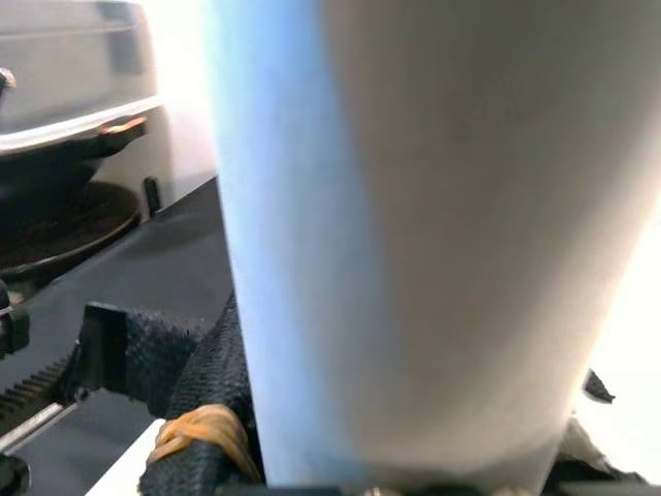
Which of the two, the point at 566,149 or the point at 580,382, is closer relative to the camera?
the point at 566,149

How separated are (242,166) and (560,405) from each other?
5.5cm

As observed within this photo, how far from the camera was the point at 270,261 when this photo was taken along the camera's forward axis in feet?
0.169

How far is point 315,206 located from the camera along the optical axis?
0.045 meters

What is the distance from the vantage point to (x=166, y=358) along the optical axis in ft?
0.277

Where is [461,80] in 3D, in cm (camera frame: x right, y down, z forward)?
(1.1, -1.4, 3.7)

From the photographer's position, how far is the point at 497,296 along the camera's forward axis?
0.046 metres

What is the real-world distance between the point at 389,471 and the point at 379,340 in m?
0.024

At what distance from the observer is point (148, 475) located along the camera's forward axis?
0.069 meters

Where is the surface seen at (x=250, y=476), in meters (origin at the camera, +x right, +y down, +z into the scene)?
(-0.014, 0.041, 0.073)

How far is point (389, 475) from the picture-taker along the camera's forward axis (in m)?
0.061

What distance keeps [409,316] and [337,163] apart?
0.019m

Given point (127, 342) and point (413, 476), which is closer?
point (413, 476)

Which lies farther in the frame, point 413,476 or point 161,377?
point 161,377

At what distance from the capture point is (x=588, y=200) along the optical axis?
0.043m

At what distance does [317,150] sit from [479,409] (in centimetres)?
3.9

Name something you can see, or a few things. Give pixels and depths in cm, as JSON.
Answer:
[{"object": "tube", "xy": [412, 237], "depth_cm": 4.4}]

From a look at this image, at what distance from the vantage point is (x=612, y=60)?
37 millimetres
